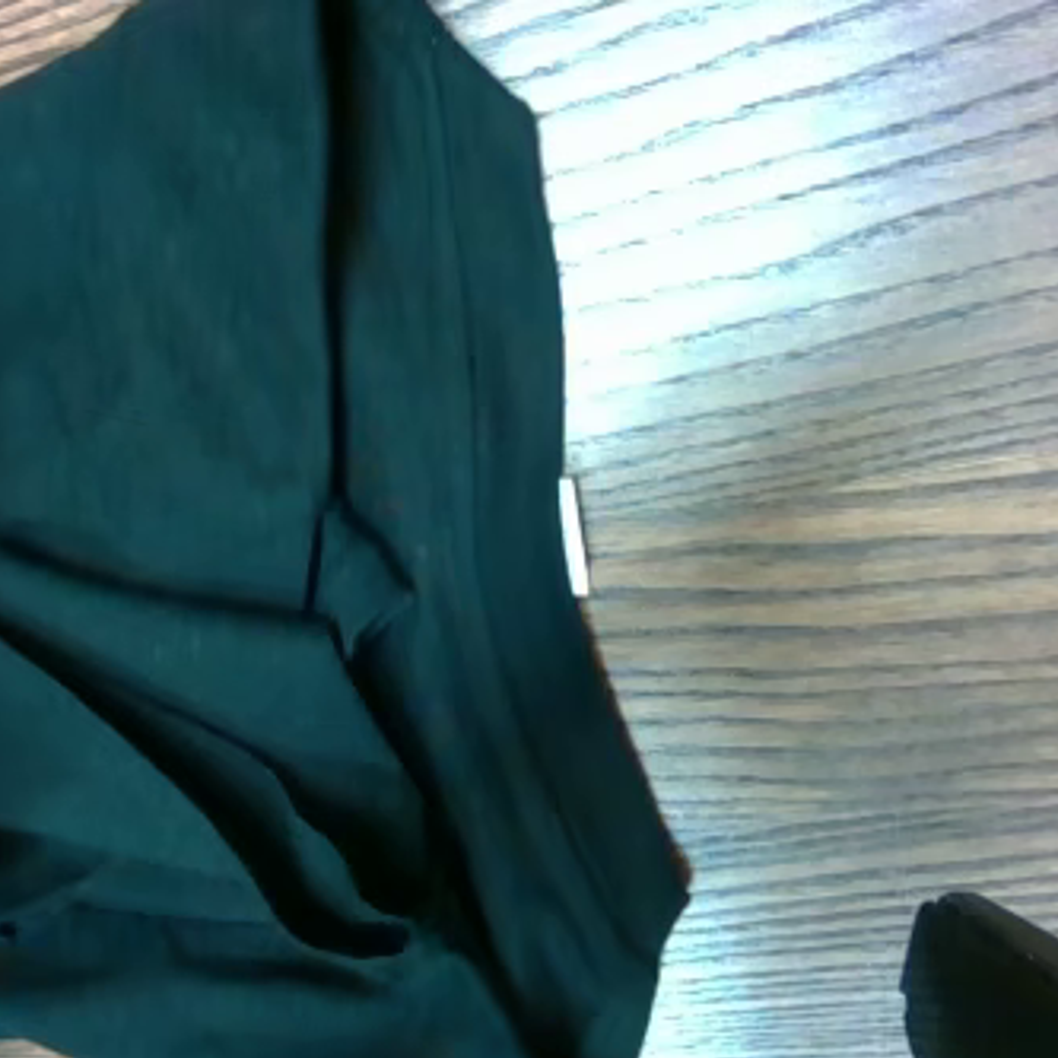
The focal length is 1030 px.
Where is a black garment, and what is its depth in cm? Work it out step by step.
Location: (20, 519)
Endpoints: (60, 61), (60, 1050)
Apparent span = 1050 - 61 = 989 px
Physical span ~ 23.3 cm
Depth = focal length * physical span / apparent span = 1030 * 23.3 / 989 = 24.3 cm
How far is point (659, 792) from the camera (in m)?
0.23
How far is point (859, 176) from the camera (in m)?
0.20
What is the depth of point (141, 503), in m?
0.24
